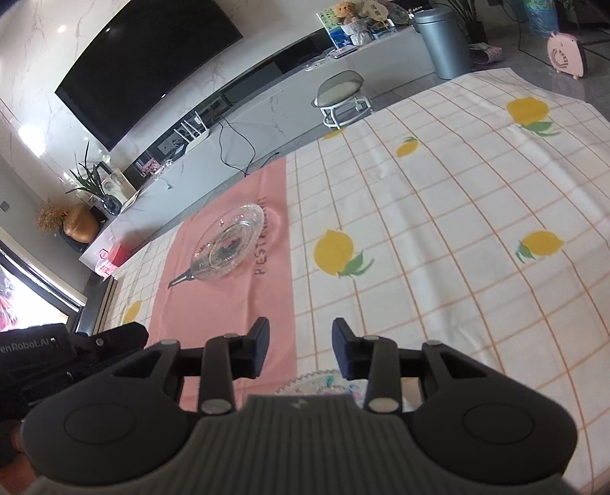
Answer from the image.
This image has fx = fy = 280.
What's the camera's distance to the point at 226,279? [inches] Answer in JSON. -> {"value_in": 15.2}
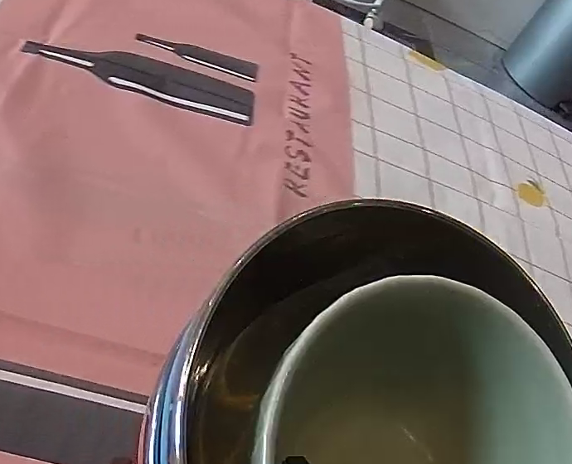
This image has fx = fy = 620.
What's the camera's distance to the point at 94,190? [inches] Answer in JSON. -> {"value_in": 13.6}
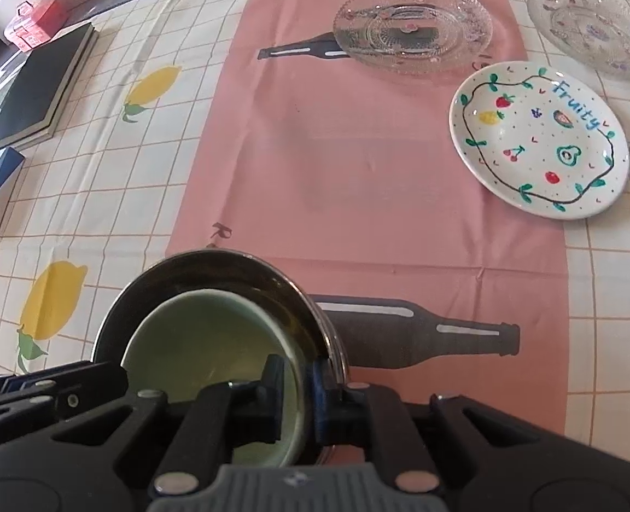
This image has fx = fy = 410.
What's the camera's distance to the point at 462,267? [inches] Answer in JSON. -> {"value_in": 9.8}
